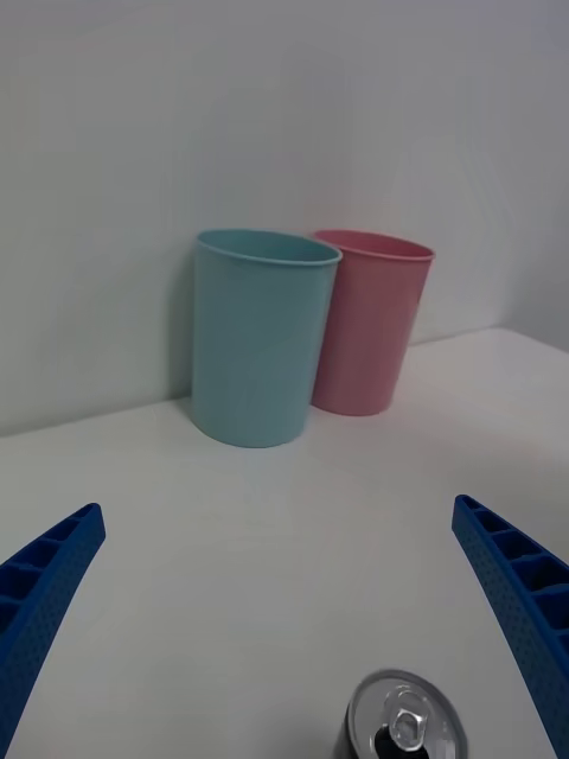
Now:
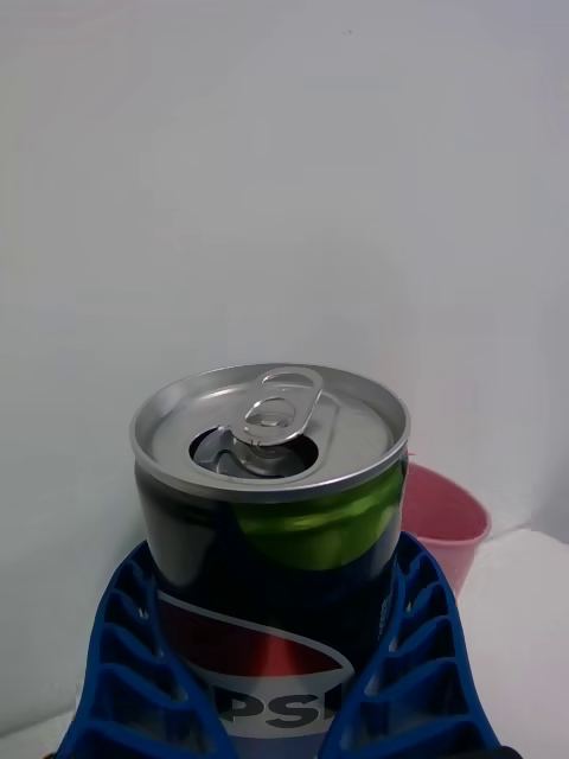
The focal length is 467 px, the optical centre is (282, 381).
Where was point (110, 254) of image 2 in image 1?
[145, 37]
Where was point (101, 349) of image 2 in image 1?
[147, 114]
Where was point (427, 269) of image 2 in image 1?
[386, 59]
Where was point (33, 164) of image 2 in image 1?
out of view
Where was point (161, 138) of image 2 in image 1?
out of view
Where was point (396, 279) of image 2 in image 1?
[360, 67]
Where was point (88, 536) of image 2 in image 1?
[152, 265]
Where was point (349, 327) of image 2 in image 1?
[324, 110]
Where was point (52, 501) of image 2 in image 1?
[127, 233]
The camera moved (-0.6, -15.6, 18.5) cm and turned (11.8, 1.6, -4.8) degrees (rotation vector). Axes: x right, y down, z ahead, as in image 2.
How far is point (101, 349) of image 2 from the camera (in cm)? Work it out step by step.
In image 1: (147, 114)
Lens distortion: small
Corrected for the turn = (147, 114) rotated by (-11.8, -1.6, 4.8) degrees = (163, 218)
Disparity in y = 218 - 349 = -131 px
Pixels from centre = 218 - 381 = -163 px
Depth = (focal length * move down - pixels from centre * move ahead) / disparity = (467 * (-15.6) - (-163) * 18.5) / (-131) = (-7285.2 - (-3015.5)) / (-131) = -4269.7 / (-131) = 32.6 cm
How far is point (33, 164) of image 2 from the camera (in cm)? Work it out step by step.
In image 1: out of view, so can't triangulate
Depth by eye ≈ 26.3 cm
